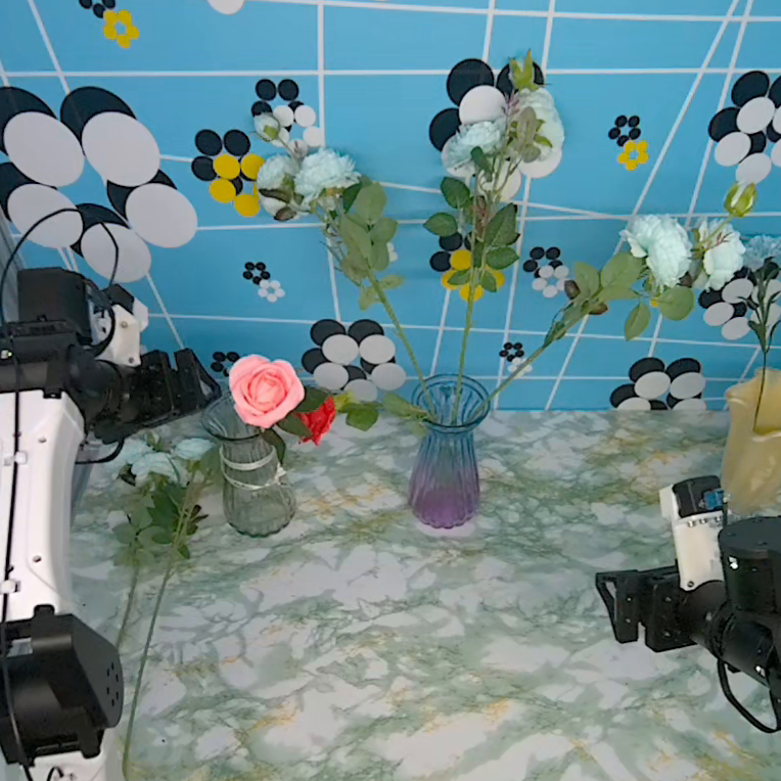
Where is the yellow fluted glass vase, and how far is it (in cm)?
(773, 421), 100.1 cm
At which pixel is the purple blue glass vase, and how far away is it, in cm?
(447, 473), 107.7 cm
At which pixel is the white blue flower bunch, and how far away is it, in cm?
(661, 263), 75.2 cm
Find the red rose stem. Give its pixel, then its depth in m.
(366, 414), 0.884 m
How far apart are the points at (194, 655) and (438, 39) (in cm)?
78.9
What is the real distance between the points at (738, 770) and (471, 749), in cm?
31.1
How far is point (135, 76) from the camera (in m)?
0.856
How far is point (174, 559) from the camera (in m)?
1.043
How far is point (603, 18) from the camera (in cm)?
81.6
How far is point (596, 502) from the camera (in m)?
1.138
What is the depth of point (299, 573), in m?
1.053
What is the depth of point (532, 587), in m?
1.036
